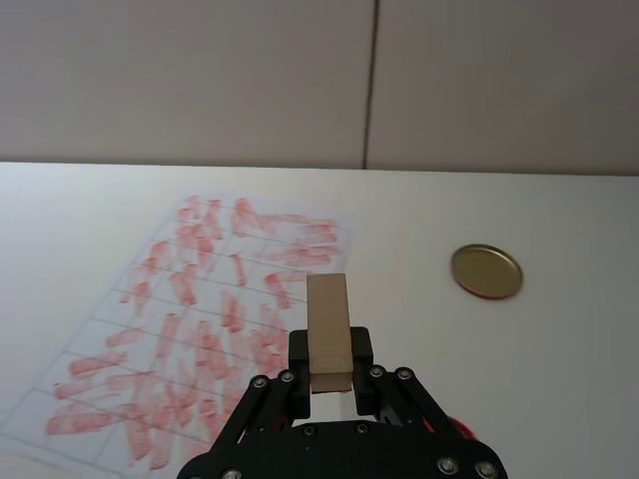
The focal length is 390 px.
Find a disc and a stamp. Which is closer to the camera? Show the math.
Disc: pixel (485, 270), depth ~ 37.7 cm
Stamp: pixel (327, 323), depth ~ 16.7 cm
Compare the depths: 16.7 < 37.7
Answer: stamp
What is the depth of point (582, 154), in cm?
45.5
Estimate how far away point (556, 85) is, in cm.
40.3
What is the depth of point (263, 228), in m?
0.418
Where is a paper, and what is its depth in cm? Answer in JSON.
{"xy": [200, 310], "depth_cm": 34.7}
